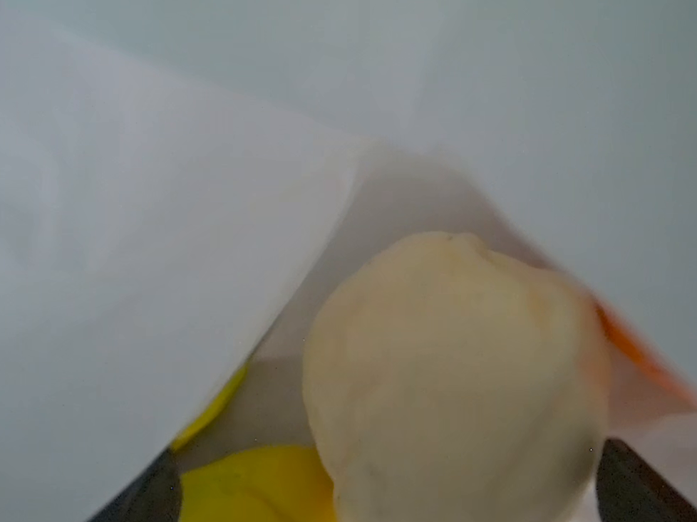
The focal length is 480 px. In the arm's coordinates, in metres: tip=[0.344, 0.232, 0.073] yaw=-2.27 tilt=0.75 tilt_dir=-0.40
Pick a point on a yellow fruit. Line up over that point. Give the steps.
Yellow fruit: at (257, 517)
Going straight down, the gripper lands at: (382, 458)
Offset right in the image ≈ -0.040 m
Offset up in the image ≈ -0.021 m
Image right, in the arm's axes = (cos(yaw), sin(yaw)) = (cos(-2.27), sin(-2.27)) = (-0.644, -0.765)
Image up, in the arm's axes = (-sin(yaw), cos(yaw)) = (0.765, -0.644)
Move = offset right × image right + offset up × image up = -0.040 × (-0.644, -0.765) + (-0.021) × (0.765, -0.644) = (0.010, 0.044) m
Goal = tip + move = (0.344, 0.232) + (0.010, 0.044) = (0.354, 0.276) m
Distance to move = √(0.010² + 0.044²) = 0.045 m
Lined up already (within 0.02 m)? 0.045 ≥ 0.02, so no
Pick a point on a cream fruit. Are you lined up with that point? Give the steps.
Cream fruit: at (450, 414)
Going straight down, the gripper lands at: (382, 458)
Offset right in the image ≈ 0.014 m
Offset up in the image ≈ 0.008 m
Image right, in the arm's axes = (cos(yaw), sin(yaw)) = (cos(-2.27), sin(-2.27)) = (-0.644, -0.765)
Image up, in the arm's axes = (-sin(yaw), cos(yaw)) = (0.765, -0.644)
Move = offset right × image right + offset up × image up = 0.014 × (-0.644, -0.765) + 0.008 × (0.765, -0.644) = (-0.003, -0.016) m
Goal = tip + move = (0.344, 0.232) + (-0.003, -0.016) = (0.341, 0.216) m
Distance to move = √((-0.003)² + (-0.016)²) = 0.016 m
Lined up (within 0.02 m)? 0.016 < 0.02, so yes
